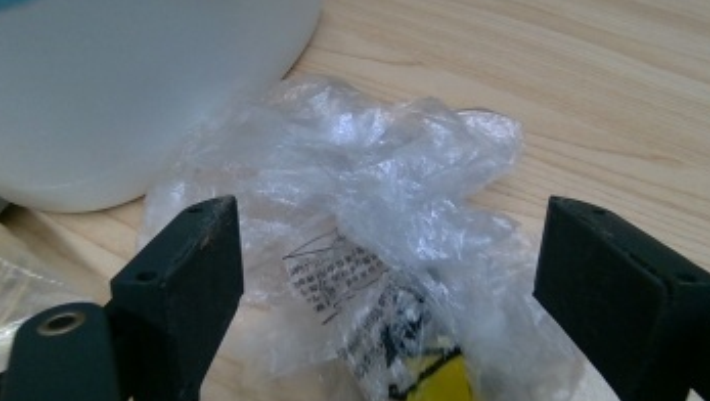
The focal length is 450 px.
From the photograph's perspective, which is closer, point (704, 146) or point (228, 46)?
point (228, 46)

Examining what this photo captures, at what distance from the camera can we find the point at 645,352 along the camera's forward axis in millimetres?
69

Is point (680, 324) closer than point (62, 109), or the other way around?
point (680, 324)

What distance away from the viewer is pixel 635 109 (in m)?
0.192

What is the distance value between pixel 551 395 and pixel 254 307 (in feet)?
0.303

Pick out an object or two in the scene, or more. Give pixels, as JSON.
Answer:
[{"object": "crumpled clear wrapper", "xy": [381, 219]}]

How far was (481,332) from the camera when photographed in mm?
117

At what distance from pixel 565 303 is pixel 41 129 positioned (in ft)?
0.456

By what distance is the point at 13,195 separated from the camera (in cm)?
14.7

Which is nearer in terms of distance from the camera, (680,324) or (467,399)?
(680,324)

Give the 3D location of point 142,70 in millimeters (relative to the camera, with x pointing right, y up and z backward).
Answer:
(-61, 37, -128)

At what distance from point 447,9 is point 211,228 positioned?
7.59 inches

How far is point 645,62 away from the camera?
208 mm

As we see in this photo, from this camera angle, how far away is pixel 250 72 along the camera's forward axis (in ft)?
0.559

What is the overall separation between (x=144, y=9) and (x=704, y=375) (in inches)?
5.60

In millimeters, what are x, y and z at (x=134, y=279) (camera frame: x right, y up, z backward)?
(-33, -12, -66)

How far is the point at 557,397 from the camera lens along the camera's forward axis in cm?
12.6

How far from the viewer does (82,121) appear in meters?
0.126
